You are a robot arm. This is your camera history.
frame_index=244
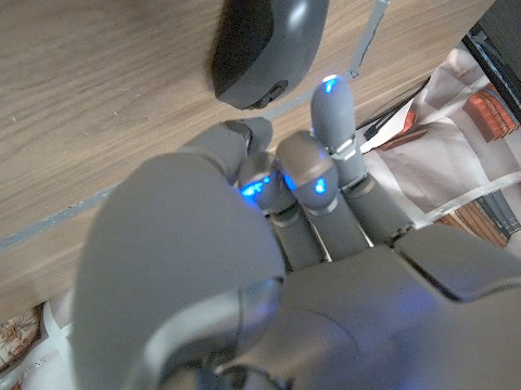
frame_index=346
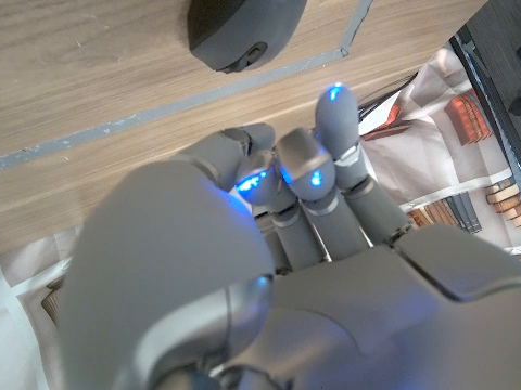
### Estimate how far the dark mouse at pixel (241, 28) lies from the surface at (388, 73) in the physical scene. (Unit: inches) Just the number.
13.0

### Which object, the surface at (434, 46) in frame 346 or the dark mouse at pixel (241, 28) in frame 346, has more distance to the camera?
surface at (434, 46) in frame 346

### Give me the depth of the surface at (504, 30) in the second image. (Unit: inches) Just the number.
44.7

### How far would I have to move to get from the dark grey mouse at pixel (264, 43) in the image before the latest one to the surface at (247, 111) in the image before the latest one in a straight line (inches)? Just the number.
4.5

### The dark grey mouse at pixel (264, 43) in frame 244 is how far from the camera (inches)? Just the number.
5.7

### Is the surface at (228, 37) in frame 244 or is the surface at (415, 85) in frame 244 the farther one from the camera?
surface at (415, 85) in frame 244

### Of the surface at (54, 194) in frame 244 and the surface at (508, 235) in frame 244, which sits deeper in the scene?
surface at (508, 235) in frame 244

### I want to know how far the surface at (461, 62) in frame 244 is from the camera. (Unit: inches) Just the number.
18.9

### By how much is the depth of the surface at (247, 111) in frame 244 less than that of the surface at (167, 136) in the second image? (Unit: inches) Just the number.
2.3

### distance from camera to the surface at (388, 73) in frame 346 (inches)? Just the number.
15.1

